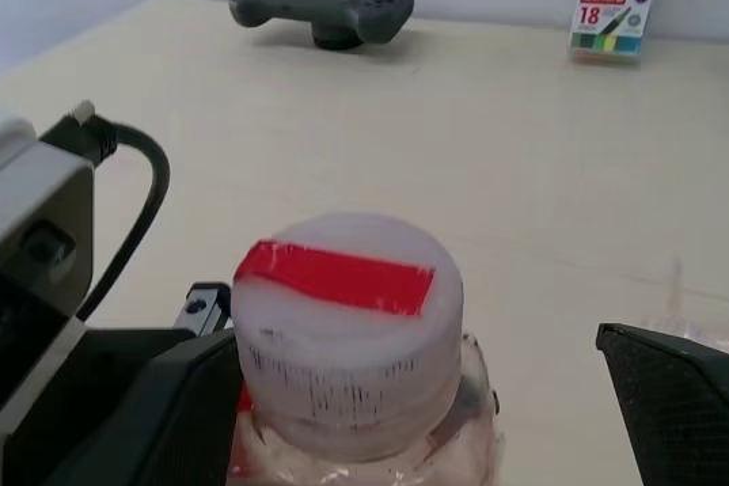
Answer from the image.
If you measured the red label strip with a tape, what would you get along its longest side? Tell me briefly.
3 cm or so.
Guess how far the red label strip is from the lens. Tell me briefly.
9 cm or so.
